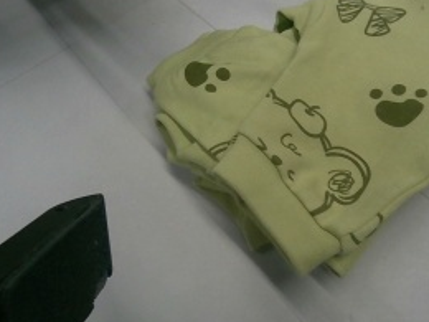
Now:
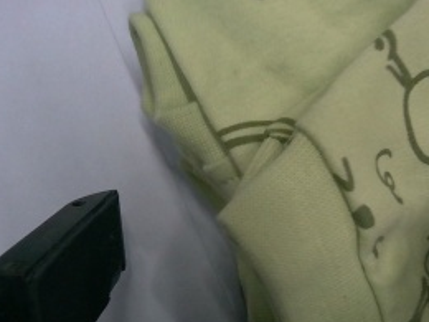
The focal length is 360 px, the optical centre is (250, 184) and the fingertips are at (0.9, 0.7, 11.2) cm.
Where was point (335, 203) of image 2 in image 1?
[261, 156]
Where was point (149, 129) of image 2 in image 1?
[173, 172]
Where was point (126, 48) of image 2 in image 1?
[151, 136]
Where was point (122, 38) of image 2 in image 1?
[147, 132]
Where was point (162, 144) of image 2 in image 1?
[181, 177]
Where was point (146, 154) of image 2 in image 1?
[173, 186]
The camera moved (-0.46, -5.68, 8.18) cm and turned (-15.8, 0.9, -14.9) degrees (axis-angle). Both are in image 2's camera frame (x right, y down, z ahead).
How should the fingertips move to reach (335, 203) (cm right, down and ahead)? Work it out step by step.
Same point in image 1: (261, 156)
Lens distortion: small
Corrected for the turn = (261, 156) rotated by (15.8, -0.9, 14.9) degrees = (277, 56)
Shift in y = 56 - 203 = -147 px
Pixels from centre = 56 - 184 = -128 px
Depth = (focal length · move down - pixels from centre · move ahead) / shift = (360 · (-5.68) - (-128) · 8.18) / (-147) = (-2044.8 - (-1047.04)) / (-147) = -997.76 / (-147) = 6.8 cm
Right of the camera = (x - centre x) · depth / focal length = (335 - 250) · 6.8 / 360 = 1.6 cm
Down from the camera = (y - centre y) · depth / focal length = (203 - 184) · 6.8 / 360 = 0.4 cm
Offset = (right, down, depth) - fingertips = (1.6, 0.4, 6.8) - (0.9, 0.7, 11.2) = (0.7, -0.3, -4.4) cm
Would closing now pinch that exact spot? maybe
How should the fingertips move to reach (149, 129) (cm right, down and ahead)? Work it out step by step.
Same point in image 1: (173, 172)
Lens distortion: small
Corrected for the turn = (173, 172) rotated by (15.8, -0.9, 14.9) degrees = (182, 48)
Shift in y = 48 - 129 = -81 px
Pixels from centre = 48 - 184 = -136 px
Depth = (focal length · move down - pixels from centre · move ahead) / shift = (360 · (-5.68) - (-136) · 8.18) / (-81) = (-2044.8 - (-1112.48)) / (-81) = -932.32 / (-81) = 11.5 cm
Right of the camera = (x - centre x) · depth / focal length = (149 - 250) · 11.5 / 360 = -3.2 cm
Down from the camera = (y - centre y) · depth / focal length = (129 - 184) · 11.5 / 360 = -1.8 cm
Offset = (right, down, depth) - fingertips = (-3.2, -1.8, 11.5) - (0.9, 0.7, 11.2) = (-4.1, -2.5, 0.3) cm
Would closing now pinch that exact spot? no
